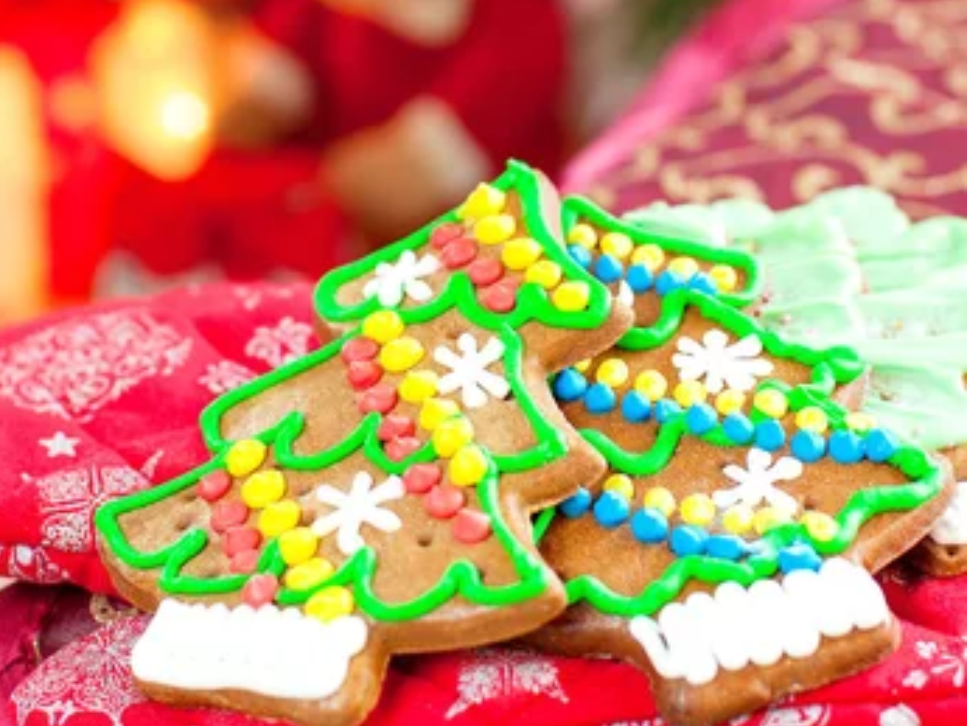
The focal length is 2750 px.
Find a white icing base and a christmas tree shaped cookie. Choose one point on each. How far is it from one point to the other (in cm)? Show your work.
White icing base: pixel (760, 620), depth ≈ 41.9 cm
Christmas tree shaped cookie: pixel (376, 477), depth ≈ 43.6 cm
Offset in the image plane ≈ 6.2 cm
Depth offset = 43.6 − 41.9 = 1.7 cm
Straight-line distance = √(offset in the image plane² + depth offset²) = √(6.2² + 1.7²) = 6.4 cm
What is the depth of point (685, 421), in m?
0.452
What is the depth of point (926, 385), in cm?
47.8
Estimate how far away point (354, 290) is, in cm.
47.3
